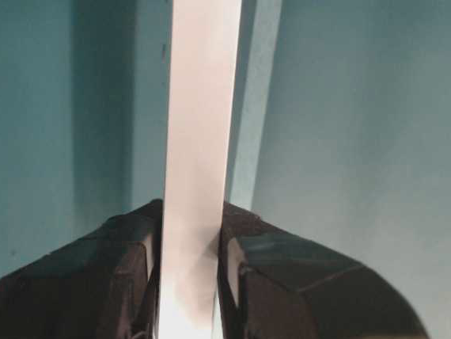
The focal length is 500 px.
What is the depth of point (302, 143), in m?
0.267
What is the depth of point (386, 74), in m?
0.254
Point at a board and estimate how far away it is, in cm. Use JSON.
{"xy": [202, 104], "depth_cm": 11.8}
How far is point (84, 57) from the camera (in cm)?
25.2
